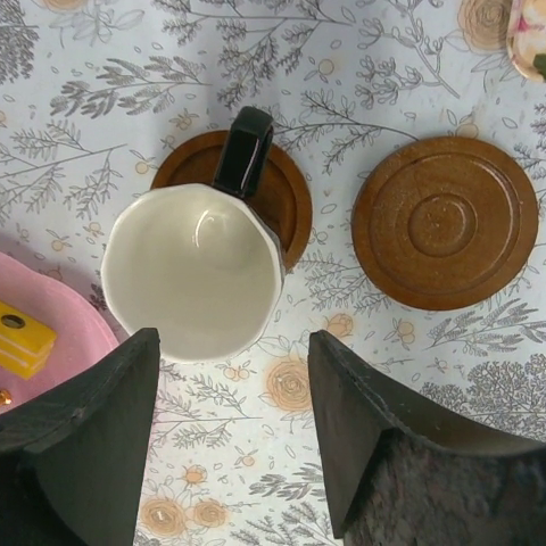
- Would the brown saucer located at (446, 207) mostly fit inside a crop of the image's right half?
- Yes
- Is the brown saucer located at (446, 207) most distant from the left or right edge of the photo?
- Left
